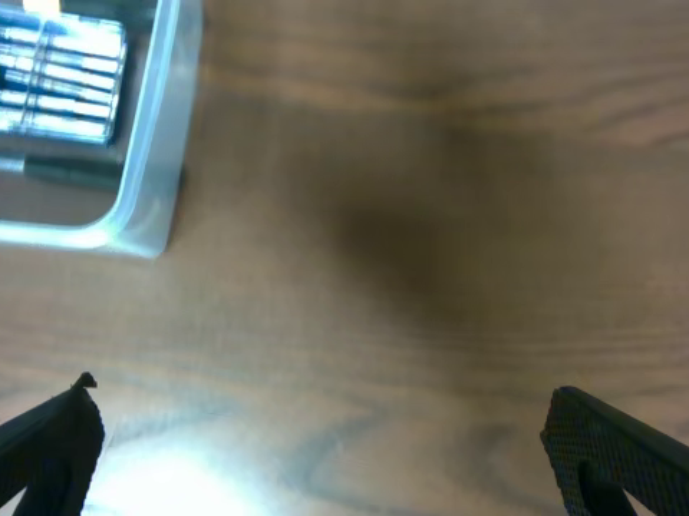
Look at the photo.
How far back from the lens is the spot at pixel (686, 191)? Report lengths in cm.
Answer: 31.0 centimetres
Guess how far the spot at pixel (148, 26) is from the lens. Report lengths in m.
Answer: 0.277 metres
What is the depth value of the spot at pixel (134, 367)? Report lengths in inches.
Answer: 10.0 inches
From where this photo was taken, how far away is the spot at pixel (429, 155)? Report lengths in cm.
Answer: 29.5 centimetres
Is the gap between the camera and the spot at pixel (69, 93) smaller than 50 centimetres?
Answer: yes
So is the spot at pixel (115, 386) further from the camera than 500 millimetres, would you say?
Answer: no
